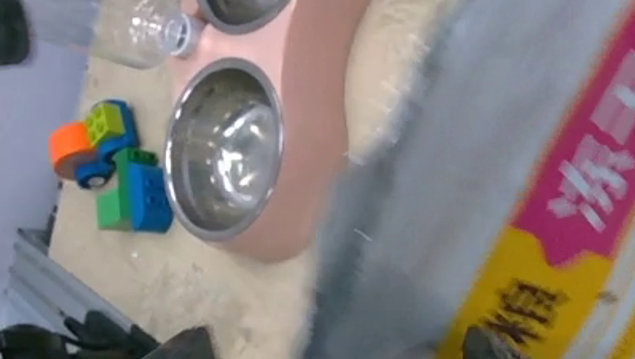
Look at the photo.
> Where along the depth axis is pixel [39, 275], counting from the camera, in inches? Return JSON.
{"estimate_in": 31.2}
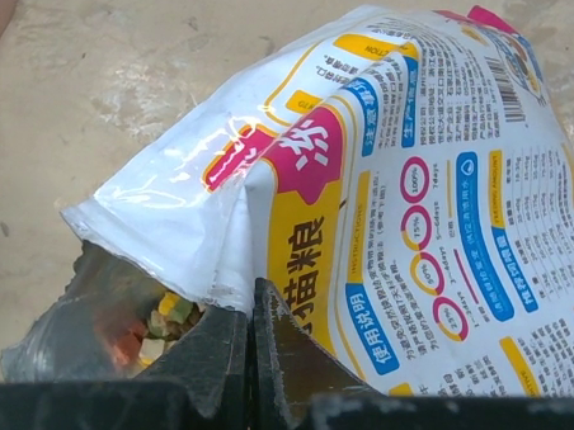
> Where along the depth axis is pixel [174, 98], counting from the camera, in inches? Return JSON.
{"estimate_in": 18.0}
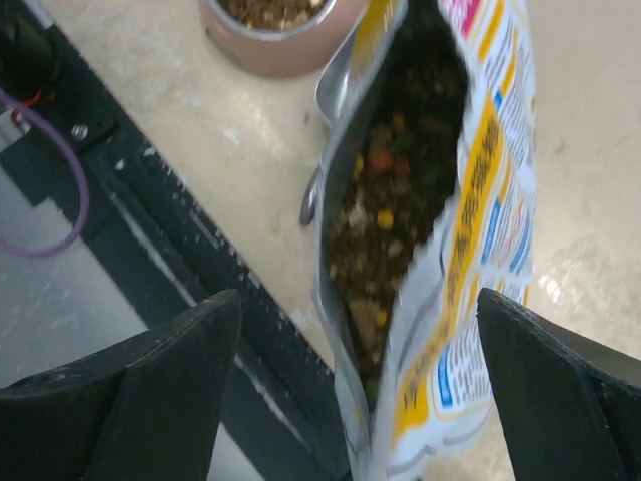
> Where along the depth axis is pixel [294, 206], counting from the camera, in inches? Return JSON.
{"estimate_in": 17.8}
